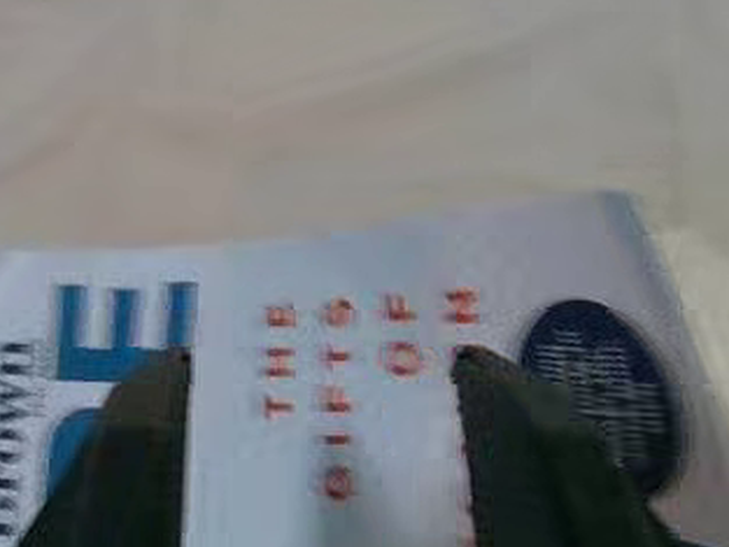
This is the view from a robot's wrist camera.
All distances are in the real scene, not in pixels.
Pixel (94, 273) is how far from pixel (150, 264)? Tell me briefly.
Best guess: 0.016 m.
Compute the depth of pixel (690, 487) in camera coordinates. Answer in a sentence.
It's roughly 0.155 m from the lens.
Is pixel (546, 143) nearer the camera than pixel (597, 343), or is it the reverse? Tell me briefly.
Pixel (597, 343).
I'm trying to figure out if pixel (385, 352) or pixel (94, 273) is closer to the camera. Which? Tell me briefly.
Pixel (385, 352).
